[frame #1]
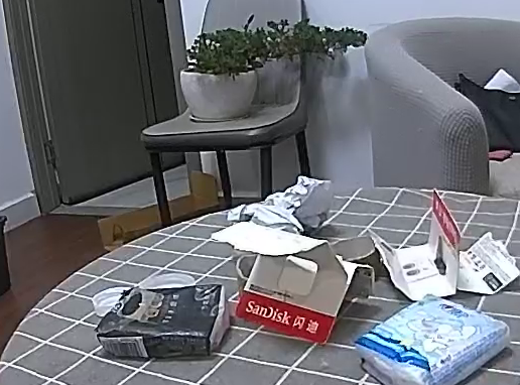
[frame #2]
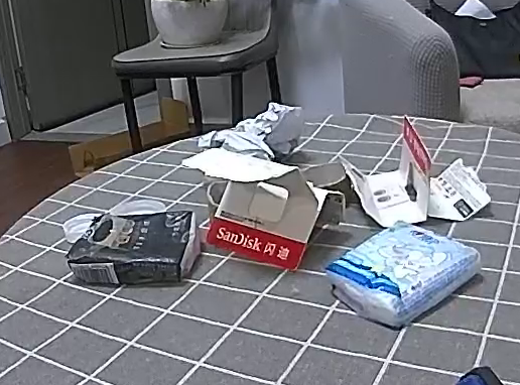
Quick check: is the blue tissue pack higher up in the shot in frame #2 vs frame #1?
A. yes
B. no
A.
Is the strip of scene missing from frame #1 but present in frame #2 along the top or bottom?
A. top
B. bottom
B.
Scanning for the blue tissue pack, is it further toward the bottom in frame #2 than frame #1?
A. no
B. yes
A.
